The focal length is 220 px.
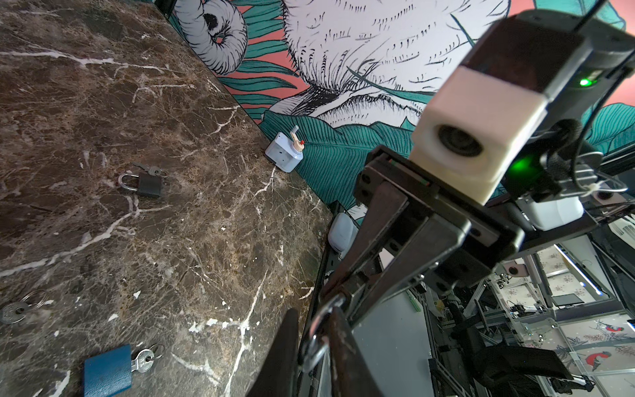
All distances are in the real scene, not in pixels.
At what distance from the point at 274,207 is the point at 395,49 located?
0.460 metres

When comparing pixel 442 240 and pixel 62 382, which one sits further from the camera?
pixel 62 382

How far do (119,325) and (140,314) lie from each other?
0.020 metres

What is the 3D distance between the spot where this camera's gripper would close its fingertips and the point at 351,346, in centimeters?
2.8

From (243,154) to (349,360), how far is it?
20.18 inches

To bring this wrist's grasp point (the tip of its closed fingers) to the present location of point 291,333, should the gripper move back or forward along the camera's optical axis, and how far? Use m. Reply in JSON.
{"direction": "back", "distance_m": 0.017}

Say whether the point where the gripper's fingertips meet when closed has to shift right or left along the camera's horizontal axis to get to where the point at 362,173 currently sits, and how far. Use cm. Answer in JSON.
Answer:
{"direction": "right", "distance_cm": 3.8}

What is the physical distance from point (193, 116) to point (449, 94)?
50.8 centimetres

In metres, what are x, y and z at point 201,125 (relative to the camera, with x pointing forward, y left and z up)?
(0.479, 0.234, 0.132)

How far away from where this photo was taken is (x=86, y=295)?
237mm

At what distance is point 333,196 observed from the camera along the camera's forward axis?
0.770 m

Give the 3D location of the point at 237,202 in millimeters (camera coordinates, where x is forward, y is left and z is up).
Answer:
(450, 147, -22)

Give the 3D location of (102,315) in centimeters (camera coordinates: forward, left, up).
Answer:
(23.9, 22.3, -12.5)

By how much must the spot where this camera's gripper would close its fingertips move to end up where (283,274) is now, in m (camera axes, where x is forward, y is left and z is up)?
(0.354, 0.054, -0.106)

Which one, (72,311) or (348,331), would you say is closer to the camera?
(348,331)

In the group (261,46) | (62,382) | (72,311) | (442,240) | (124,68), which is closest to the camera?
(442,240)

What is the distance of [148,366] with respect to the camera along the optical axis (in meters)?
0.242

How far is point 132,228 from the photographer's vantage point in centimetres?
29.5

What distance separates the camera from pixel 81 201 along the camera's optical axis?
27.1cm

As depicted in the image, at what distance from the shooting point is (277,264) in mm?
449

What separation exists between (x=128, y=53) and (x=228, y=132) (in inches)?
8.64

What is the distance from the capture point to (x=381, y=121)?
621mm

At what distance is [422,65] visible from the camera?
538mm

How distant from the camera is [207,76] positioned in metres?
0.574

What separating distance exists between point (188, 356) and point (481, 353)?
2.737 meters

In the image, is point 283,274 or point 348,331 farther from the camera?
point 283,274

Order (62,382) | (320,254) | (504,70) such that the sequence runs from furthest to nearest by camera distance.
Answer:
(320,254)
(62,382)
(504,70)
